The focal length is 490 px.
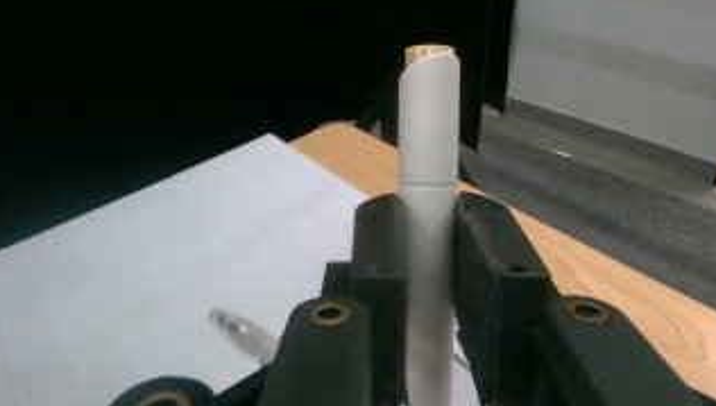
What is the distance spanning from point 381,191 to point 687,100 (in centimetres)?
131.9

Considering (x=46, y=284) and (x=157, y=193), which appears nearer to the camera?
(x=46, y=284)

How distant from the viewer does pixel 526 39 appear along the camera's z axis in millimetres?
1713

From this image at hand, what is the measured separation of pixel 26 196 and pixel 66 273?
1.020 feet

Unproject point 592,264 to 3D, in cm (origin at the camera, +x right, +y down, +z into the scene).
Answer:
(19.1, 5.0, 38.9)

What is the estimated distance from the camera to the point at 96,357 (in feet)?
1.126

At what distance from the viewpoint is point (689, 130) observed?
4.625 ft

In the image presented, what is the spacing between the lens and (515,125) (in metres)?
1.802

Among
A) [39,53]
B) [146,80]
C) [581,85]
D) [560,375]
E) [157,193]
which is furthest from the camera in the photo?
[581,85]

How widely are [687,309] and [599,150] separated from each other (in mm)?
1423

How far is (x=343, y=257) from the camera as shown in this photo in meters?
0.398

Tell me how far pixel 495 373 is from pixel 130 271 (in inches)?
15.65

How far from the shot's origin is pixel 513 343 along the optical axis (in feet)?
0.238

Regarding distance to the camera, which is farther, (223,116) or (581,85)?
(581,85)

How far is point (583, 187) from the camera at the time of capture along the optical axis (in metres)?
1.469

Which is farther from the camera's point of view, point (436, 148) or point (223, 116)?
point (223, 116)

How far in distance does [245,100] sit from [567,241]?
592 millimetres

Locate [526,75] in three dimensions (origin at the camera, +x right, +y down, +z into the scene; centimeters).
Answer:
(62.1, -46.5, 177.6)

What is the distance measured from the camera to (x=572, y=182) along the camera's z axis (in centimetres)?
148.9

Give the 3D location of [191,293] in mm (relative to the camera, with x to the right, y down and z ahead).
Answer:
(-127, 70, 384)

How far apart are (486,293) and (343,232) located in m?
0.348

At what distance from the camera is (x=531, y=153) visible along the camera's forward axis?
1643 mm

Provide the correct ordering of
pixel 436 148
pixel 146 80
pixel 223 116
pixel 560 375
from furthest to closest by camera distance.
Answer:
pixel 223 116
pixel 146 80
pixel 436 148
pixel 560 375
